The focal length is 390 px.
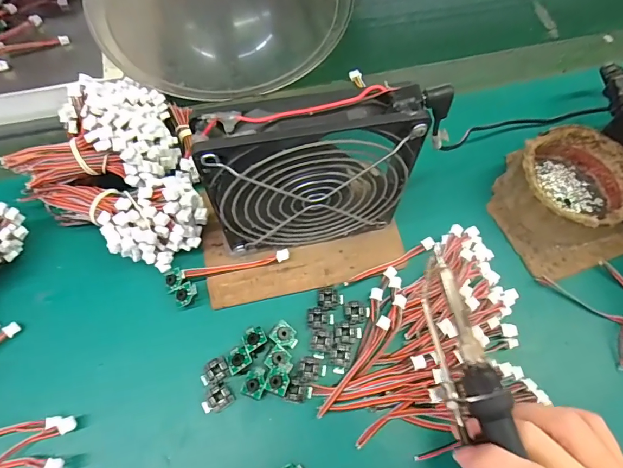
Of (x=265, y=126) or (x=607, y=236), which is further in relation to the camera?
(x=607, y=236)

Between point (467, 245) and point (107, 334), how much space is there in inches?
10.16

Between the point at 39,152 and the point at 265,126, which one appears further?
the point at 39,152

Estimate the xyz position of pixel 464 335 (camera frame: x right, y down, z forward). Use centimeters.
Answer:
(8.2, 5.4, 20.8)

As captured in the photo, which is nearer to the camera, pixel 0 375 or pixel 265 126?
pixel 265 126

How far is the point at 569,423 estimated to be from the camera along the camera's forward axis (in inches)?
7.81

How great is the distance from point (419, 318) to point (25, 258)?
0.280 meters

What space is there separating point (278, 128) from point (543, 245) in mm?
225

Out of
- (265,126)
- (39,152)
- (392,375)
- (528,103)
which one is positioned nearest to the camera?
(265,126)

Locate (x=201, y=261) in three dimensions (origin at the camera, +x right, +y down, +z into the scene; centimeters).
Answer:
(-7.9, 2.0, 28.6)

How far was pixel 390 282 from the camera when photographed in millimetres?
277

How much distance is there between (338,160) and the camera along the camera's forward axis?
0.701 feet

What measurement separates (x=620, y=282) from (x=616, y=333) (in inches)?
1.52

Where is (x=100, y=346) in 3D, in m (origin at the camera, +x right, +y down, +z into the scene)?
(-0.140, 0.074, 0.263)

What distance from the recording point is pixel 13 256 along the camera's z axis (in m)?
0.271

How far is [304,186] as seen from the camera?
22.5 centimetres

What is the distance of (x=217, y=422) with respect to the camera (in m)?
0.242

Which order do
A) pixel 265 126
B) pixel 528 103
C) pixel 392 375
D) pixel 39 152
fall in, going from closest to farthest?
pixel 265 126
pixel 392 375
pixel 39 152
pixel 528 103

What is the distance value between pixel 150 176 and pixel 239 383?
0.500 ft

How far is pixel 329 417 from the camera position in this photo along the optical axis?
0.816ft

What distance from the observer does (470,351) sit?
0.676 feet

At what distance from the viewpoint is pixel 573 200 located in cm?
30.5

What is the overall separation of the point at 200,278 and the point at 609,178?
1.058ft
